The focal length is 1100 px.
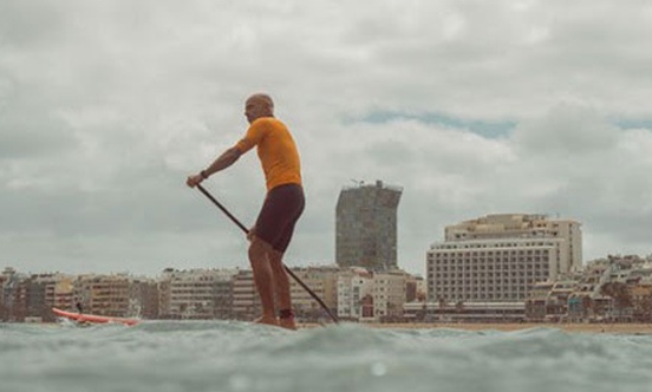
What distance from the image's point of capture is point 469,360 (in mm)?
5681

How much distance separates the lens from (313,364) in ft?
17.3

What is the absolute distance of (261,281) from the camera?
10807 mm

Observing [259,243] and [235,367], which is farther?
[259,243]

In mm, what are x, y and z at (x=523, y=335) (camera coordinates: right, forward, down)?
(1284, 7299, 910)

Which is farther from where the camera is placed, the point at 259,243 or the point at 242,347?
the point at 259,243

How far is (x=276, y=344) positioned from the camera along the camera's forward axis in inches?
244

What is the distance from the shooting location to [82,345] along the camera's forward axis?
21.6ft

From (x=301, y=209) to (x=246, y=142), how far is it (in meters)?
0.90

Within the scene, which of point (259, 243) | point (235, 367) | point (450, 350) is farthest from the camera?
point (259, 243)

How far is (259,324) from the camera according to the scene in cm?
1043

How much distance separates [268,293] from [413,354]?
17.2 feet

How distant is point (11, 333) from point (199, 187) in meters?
3.79

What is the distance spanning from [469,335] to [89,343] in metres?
5.12

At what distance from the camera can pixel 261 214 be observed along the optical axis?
1091 centimetres

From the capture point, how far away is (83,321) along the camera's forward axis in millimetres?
16202

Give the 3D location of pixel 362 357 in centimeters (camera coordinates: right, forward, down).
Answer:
(18, 549, 80)

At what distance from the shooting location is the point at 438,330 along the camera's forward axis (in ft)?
43.0

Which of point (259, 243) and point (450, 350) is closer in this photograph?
point (450, 350)

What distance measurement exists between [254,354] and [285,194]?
541 centimetres

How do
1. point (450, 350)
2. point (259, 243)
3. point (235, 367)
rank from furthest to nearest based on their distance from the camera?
point (259, 243), point (450, 350), point (235, 367)

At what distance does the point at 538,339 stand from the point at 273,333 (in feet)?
6.71

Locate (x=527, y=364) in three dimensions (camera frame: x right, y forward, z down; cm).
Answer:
(106, 591, 89)
